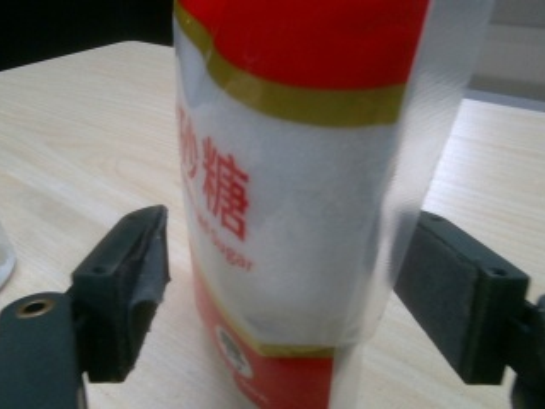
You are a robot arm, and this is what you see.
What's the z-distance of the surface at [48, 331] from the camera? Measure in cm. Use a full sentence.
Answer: The surface at [48, 331] sits 5.8 cm from the camera.
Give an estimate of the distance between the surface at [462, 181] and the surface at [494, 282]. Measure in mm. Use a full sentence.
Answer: From the surface at [462, 181] to the surface at [494, 282] it is 259 mm.
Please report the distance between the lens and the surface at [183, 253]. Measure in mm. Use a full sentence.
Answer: The surface at [183, 253] is at a depth of 228 mm.
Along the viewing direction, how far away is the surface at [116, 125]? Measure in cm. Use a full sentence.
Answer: In this image, the depth of the surface at [116, 125] is roughly 37.3 cm.
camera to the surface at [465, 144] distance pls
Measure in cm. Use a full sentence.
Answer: The range from the camera to the surface at [465, 144] is 35.0 cm.
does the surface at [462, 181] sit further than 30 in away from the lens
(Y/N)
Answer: N
